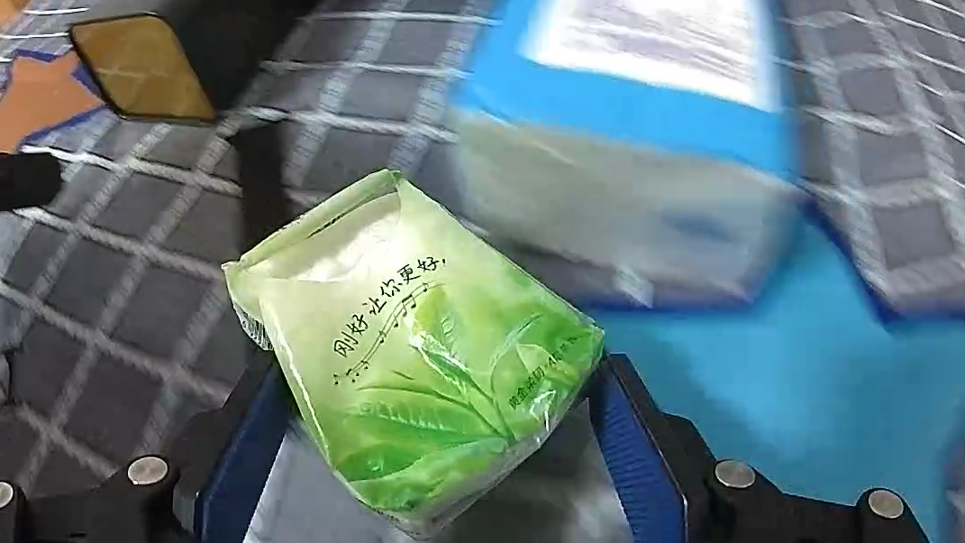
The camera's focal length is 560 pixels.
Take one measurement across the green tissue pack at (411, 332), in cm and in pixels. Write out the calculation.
True size: about 5.3 cm
Opposite edges: (303, 424), (503, 254)
Size in pixels = sqrt((503 - 303)^2 + (424 - 254)^2) = 262 px
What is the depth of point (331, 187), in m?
0.200
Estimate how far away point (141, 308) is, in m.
0.177
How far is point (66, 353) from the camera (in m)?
0.168
